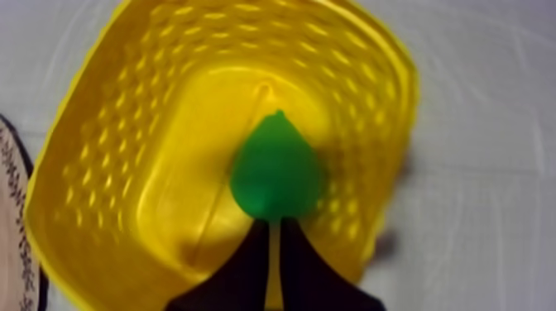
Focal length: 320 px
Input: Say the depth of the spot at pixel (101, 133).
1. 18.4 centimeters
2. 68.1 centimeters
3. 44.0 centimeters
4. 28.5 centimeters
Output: 1
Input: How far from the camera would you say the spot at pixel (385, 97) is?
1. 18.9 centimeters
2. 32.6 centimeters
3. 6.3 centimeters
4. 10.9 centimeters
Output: 1
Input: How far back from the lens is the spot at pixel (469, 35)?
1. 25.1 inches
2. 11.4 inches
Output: 2
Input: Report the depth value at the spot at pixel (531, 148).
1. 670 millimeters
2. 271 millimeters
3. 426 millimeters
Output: 2
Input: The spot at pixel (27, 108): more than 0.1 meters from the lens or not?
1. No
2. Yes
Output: 2
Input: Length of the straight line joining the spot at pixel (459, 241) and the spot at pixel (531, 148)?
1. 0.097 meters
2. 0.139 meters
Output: 2
